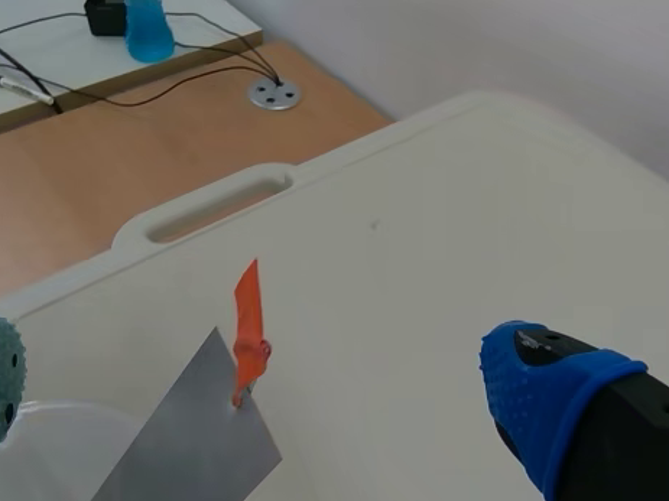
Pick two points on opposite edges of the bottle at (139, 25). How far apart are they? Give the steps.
Real size ≈ 5.7 cm
Edge pixels: (126, 29), (164, 18)
Size in the image = √((164 - 126)² + (29 - 18)²) = 40 px
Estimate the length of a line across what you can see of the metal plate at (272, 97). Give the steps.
Real size ≈ 7.3 cm
Edge pixels: (249, 93), (301, 93)
Size in the image = 301 - 249 = 52 px
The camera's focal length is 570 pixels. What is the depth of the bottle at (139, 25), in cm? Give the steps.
Distance = focal length · real size / size in the image = 570 · 5.7 / 40 = 81.2 cm
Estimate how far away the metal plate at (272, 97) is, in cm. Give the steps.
Distance = focal length · real size / size in the image = 570 · 7.3 / 52 = 80.0 cm
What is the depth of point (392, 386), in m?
0.286
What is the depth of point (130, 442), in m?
0.184
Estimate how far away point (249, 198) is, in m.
0.382
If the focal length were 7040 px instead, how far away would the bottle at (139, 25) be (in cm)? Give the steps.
Distance = focal length · real size / size in the image = 7040 · 5.7 / 40 = 1003.2 cm
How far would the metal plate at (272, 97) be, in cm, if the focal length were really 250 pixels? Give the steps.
Distance = focal length · real size / size in the image = 250 · 7.3 / 52 = 35.1 cm
